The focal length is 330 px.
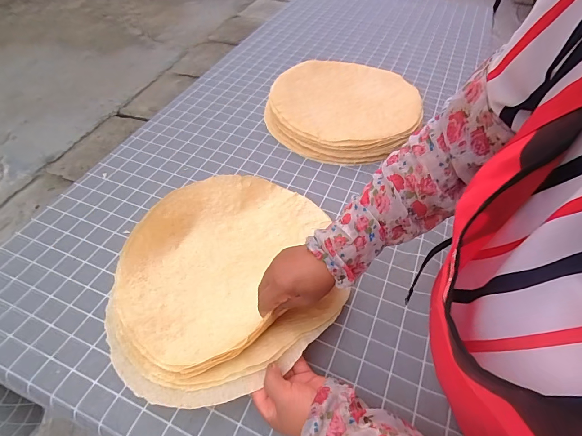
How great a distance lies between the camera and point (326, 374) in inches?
17.97

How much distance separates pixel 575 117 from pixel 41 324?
2.166 feet

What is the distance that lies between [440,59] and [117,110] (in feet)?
6.296

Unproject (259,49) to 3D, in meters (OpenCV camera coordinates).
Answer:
(-0.104, -0.554, 1.092)

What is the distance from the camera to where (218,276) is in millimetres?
538

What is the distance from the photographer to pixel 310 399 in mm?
356

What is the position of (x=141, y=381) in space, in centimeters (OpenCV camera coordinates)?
(-19.8, 21.7, 43.9)

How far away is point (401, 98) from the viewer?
32.78 inches

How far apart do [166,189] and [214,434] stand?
45.5 centimetres

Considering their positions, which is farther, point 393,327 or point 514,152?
point 393,327

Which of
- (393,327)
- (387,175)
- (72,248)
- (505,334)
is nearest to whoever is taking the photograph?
(505,334)

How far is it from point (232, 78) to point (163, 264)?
2.098ft

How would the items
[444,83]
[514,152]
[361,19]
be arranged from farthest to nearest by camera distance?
[361,19] > [444,83] > [514,152]

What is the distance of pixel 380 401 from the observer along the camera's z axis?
438 millimetres

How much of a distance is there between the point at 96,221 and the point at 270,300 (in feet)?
1.375

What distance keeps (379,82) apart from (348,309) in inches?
25.29

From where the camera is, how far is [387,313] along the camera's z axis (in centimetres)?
51.5

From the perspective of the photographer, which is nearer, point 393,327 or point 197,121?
point 393,327

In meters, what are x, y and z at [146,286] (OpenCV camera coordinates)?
(-0.227, 0.108, 0.521)

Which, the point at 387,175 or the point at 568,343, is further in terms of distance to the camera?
the point at 387,175

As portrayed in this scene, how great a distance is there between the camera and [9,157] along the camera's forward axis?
6.081 ft

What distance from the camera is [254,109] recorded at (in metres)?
0.867

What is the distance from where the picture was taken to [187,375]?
422 mm
